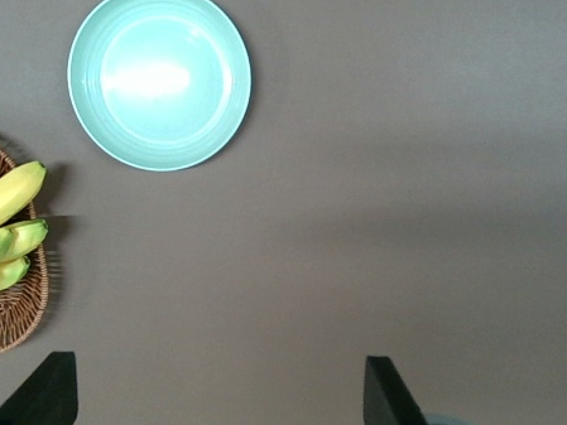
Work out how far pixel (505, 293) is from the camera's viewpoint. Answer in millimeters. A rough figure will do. 617 mm
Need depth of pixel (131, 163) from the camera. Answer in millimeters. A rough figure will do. 536 mm
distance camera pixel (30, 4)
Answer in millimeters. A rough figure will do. 514 mm
